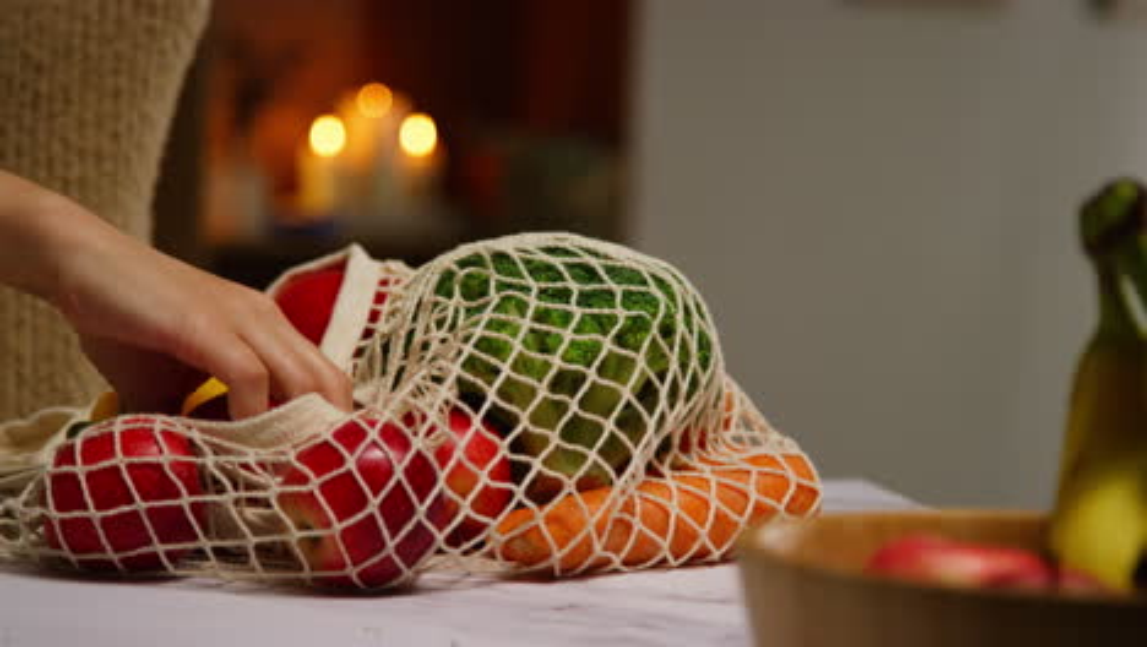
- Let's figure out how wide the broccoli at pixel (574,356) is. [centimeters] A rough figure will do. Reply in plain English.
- Somewhere near 12 cm.
